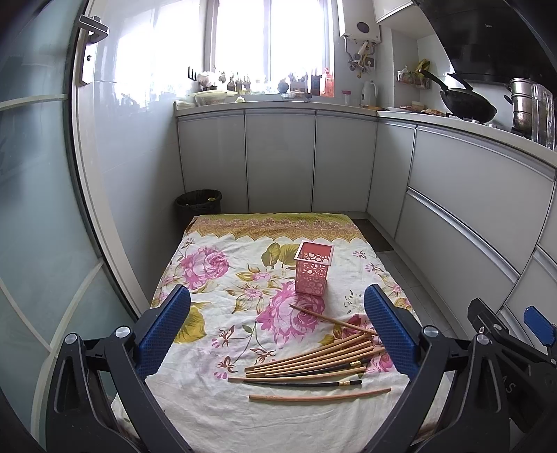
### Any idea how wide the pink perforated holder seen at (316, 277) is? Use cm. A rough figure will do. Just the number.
7

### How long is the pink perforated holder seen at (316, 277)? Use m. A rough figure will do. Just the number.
0.12

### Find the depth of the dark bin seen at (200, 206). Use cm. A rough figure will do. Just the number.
97

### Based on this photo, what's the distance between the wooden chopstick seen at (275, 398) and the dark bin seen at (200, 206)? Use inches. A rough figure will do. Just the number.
35

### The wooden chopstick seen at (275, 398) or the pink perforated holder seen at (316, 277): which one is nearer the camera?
wooden chopstick

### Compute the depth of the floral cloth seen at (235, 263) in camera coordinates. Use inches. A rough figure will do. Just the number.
23

